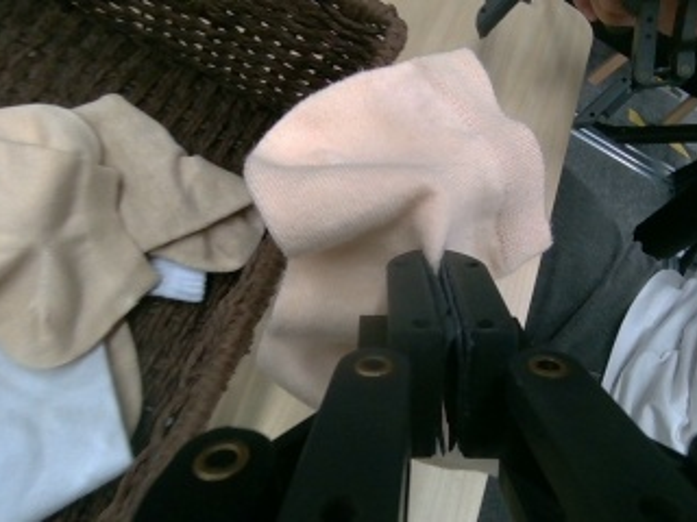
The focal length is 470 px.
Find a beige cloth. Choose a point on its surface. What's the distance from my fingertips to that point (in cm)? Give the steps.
Where the fingertips would meet: at (426, 292), depth ≈ 11.4 cm
Beige cloth: at (66, 190), depth ≈ 20.7 cm
Ahead = object depth − fingertip depth = 20.7 − 11.4 = 9.3 cm
Right of the fingertips ≈ -15.1 cm
Down from the fingertips ≈ -3.9 cm
Distance = √(ahead² + right² + down²) = √(9.3² + (-15.1)² + (-3.9)²) = 18.2 cm
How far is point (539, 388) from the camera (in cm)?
6.6
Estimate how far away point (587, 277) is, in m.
0.44
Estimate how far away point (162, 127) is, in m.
0.25
